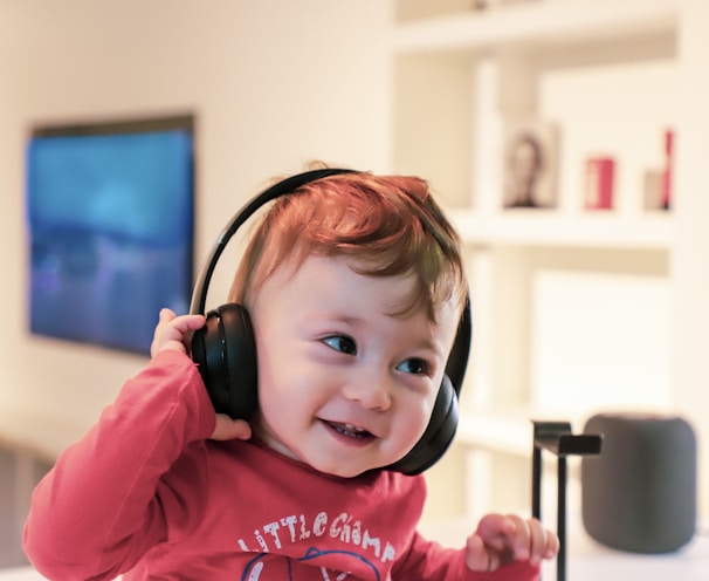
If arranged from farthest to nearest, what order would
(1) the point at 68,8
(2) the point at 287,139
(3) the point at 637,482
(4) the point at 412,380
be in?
(1) the point at 68,8 > (2) the point at 287,139 > (3) the point at 637,482 > (4) the point at 412,380

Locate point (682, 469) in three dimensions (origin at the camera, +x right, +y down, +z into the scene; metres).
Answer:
(0.42, 0.23, 1.47)

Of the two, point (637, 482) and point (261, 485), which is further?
point (637, 482)

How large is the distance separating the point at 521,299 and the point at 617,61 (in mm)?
597

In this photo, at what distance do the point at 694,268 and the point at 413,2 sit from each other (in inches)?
40.5

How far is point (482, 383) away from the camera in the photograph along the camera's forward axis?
8.85 ft

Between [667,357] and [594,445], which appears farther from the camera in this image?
[667,357]

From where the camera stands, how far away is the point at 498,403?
8.85 ft

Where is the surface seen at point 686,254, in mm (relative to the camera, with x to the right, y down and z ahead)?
(598, -64, 2061)

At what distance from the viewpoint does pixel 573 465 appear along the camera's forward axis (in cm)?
237

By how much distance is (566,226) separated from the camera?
236 centimetres

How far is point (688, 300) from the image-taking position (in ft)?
6.70

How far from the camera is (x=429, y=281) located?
871 millimetres

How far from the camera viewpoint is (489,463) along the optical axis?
2652 millimetres

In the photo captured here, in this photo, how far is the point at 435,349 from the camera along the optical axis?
35.0 inches

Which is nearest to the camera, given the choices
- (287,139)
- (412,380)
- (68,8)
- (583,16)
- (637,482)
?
(412,380)

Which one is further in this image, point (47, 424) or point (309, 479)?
point (47, 424)

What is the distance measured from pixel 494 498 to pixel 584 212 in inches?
28.4

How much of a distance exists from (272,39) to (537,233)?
3.54ft

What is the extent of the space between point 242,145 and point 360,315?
249cm

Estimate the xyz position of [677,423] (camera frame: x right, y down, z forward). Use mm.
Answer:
(421, 173, 1486)

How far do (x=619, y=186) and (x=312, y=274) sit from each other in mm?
1745

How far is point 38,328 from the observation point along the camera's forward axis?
4.42m
